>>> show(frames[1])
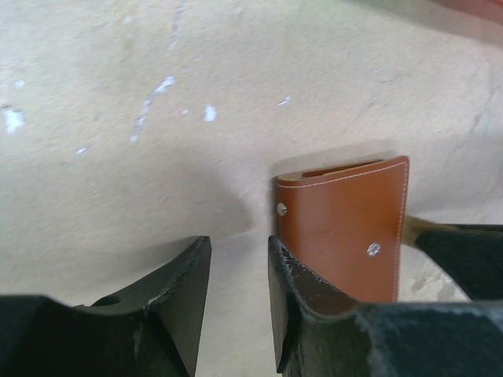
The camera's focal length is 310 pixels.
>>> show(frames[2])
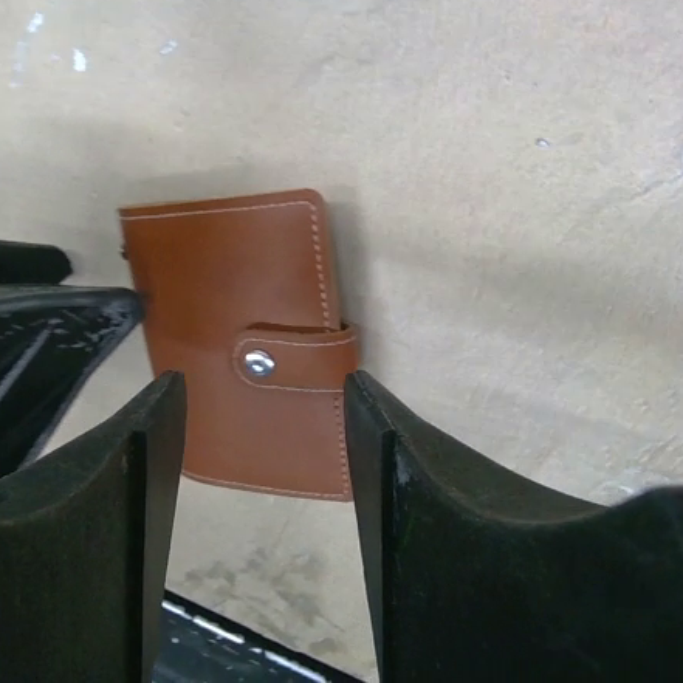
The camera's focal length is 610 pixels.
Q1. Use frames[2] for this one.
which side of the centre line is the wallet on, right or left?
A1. left

